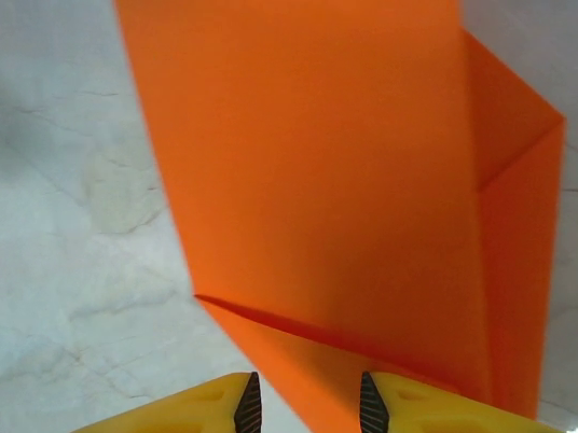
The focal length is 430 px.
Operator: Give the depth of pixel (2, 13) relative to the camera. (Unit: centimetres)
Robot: The depth is 17.4 centimetres.
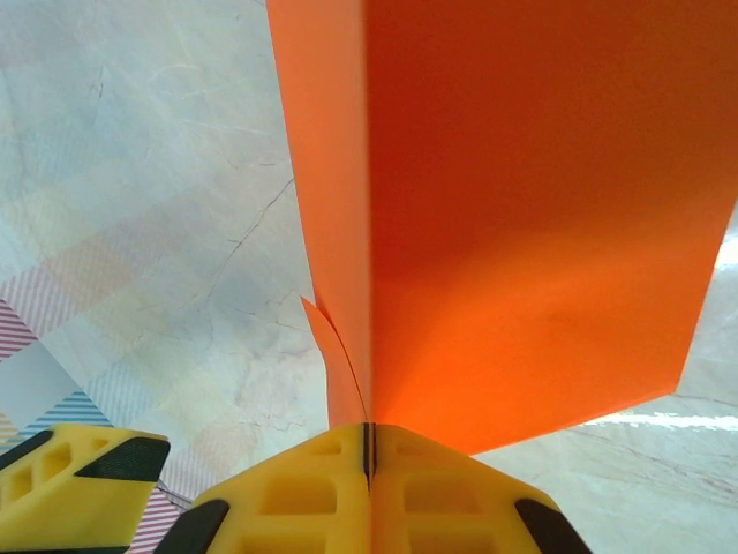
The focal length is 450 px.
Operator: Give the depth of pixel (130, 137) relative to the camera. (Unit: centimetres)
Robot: The depth is 18.2 centimetres.
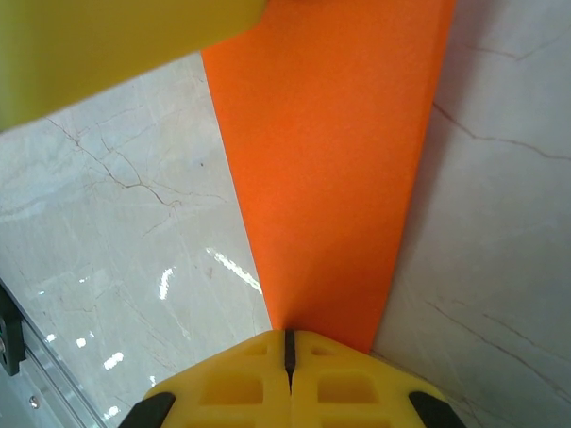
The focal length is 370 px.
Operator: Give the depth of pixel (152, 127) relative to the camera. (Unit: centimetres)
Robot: The depth is 10.8 centimetres.
